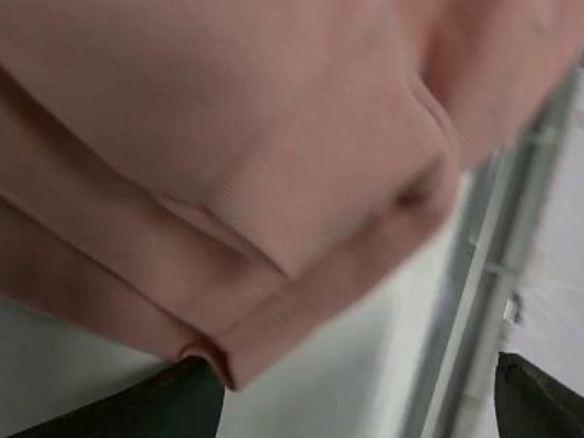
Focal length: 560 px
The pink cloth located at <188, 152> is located 3 in from the end effector's fingertips.
